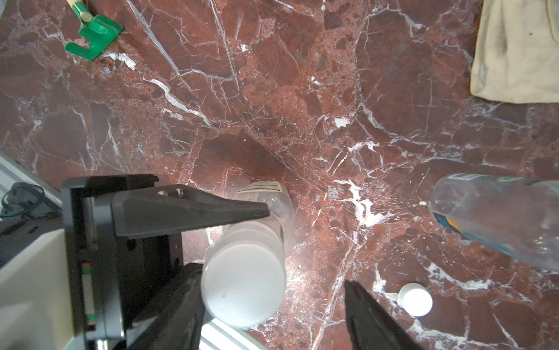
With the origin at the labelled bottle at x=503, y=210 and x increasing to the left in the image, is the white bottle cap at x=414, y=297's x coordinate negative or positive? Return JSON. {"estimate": "positive"}
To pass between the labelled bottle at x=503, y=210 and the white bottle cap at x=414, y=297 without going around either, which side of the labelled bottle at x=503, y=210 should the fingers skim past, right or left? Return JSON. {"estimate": "left"}
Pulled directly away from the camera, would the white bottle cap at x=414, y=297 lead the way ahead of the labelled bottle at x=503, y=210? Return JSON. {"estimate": "yes"}
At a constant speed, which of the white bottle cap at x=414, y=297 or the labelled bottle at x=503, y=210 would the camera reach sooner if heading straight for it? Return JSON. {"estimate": "the labelled bottle"}
